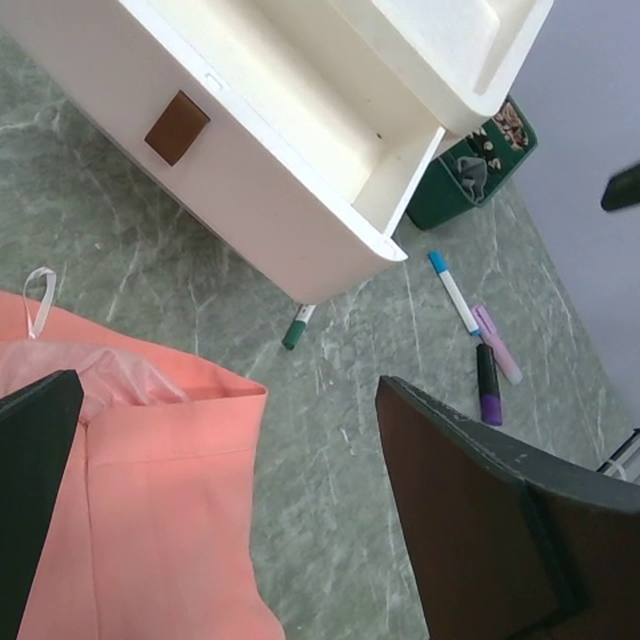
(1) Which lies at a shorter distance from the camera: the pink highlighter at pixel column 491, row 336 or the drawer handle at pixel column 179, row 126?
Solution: It looks like the drawer handle is nearer.
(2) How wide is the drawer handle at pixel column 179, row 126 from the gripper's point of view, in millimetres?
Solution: Roughly 21 millimetres.
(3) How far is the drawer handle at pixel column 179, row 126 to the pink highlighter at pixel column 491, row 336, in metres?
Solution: Somewhere around 0.565 metres.
